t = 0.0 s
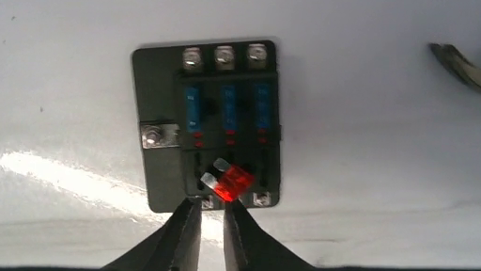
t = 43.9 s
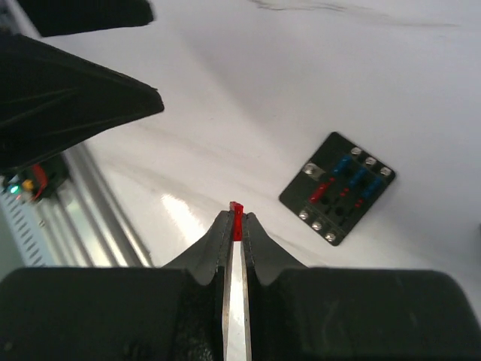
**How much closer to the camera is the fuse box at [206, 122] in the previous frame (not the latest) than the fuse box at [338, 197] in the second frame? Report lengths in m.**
0.084

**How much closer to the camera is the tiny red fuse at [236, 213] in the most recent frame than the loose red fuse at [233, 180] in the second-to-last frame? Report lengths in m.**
0.037

